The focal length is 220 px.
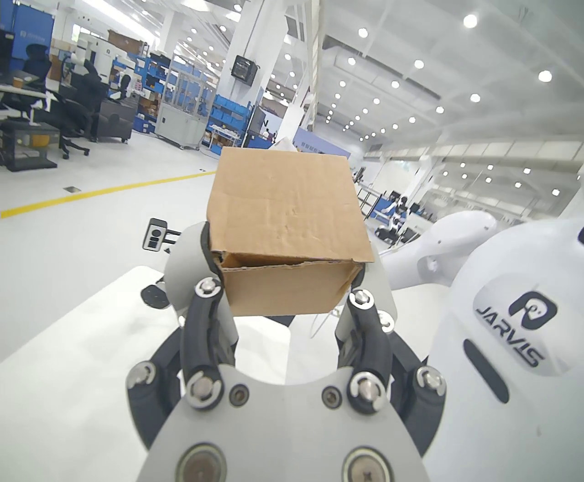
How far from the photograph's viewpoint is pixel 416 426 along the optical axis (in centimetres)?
6.1

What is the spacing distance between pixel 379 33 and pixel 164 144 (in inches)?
238.39

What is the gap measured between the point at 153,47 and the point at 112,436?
29.039 feet

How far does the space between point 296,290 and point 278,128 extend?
27.551 feet

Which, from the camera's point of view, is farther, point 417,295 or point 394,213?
point 394,213

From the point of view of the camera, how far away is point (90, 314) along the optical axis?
21.36 inches

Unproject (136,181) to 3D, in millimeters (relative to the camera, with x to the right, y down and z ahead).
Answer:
(-1988, -832, 2842)

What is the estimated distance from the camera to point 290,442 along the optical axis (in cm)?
5.2

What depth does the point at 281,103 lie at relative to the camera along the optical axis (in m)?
7.546

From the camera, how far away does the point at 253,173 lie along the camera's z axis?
12.5 cm

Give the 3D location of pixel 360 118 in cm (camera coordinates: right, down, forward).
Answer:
(274.3, -453.4, 775.3)

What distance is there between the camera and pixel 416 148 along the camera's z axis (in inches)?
287.53

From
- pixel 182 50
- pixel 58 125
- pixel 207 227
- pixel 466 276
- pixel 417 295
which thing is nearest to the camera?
pixel 207 227

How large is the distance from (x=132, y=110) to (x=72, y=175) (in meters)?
2.410

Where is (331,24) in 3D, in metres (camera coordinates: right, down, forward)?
(1.280, -5.978, 5.575)

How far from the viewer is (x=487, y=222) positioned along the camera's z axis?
0.346m

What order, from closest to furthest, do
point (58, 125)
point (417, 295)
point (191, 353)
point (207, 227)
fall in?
point (191, 353)
point (207, 227)
point (58, 125)
point (417, 295)

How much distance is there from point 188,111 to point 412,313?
6.763 m

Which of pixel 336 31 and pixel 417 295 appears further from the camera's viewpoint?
pixel 336 31

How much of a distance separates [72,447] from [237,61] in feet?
27.672

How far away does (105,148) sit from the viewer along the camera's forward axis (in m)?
3.392

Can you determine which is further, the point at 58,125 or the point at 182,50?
the point at 182,50

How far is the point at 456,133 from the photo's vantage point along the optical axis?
640.9 centimetres
